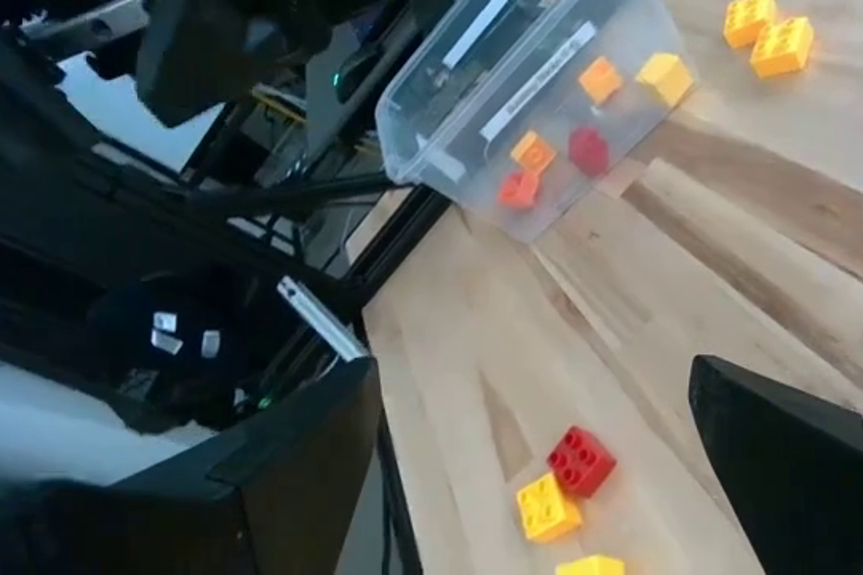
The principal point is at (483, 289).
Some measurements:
Prompt: Express the location of the white label strip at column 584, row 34 relative to the camera as a 3D vector in centimeters, with the axes being x forward, y left, z up.
Response: (37.0, -6.6, 18.1)

